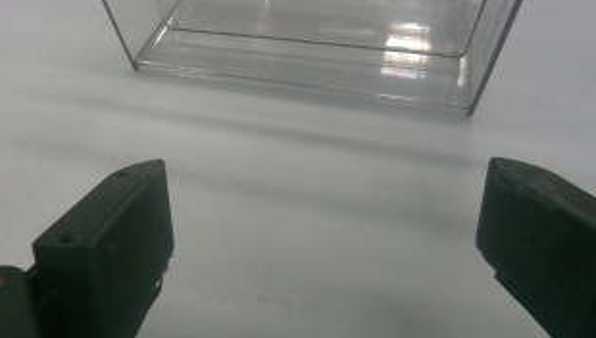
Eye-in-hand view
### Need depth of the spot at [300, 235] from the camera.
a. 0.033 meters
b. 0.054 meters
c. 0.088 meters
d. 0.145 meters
d. 0.145 meters

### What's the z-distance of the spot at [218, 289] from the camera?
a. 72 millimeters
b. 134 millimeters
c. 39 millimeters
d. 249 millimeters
b. 134 millimeters

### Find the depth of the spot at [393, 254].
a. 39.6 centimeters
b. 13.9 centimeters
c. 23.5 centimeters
b. 13.9 centimeters

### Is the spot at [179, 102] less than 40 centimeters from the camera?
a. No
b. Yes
b. Yes

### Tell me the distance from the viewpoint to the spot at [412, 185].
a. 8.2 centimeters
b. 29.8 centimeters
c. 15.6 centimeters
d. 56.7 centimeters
c. 15.6 centimeters

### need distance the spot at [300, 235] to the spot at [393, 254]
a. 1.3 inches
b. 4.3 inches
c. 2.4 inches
a. 1.3 inches

